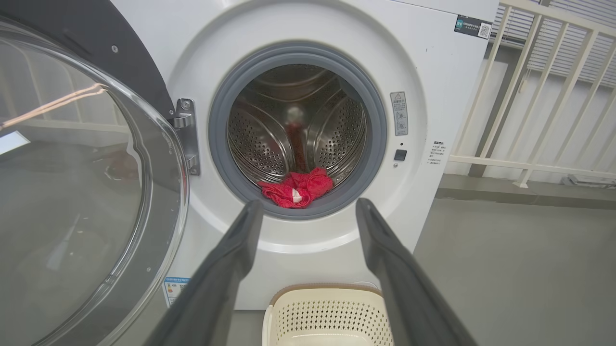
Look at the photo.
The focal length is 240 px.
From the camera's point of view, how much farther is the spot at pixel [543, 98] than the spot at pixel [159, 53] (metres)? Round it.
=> 0.98 metres behind.
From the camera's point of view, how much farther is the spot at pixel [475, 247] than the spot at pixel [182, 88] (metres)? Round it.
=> 0.63 metres behind.
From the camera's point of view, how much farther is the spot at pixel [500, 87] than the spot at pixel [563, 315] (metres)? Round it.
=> 0.67 metres behind.
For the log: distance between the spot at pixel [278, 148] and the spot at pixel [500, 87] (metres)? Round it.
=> roughly 1.47 metres
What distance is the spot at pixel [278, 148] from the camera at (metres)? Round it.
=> Somewhere near 0.81 metres.
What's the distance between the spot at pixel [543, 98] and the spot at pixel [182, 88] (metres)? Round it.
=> They're about 1.90 metres apart.
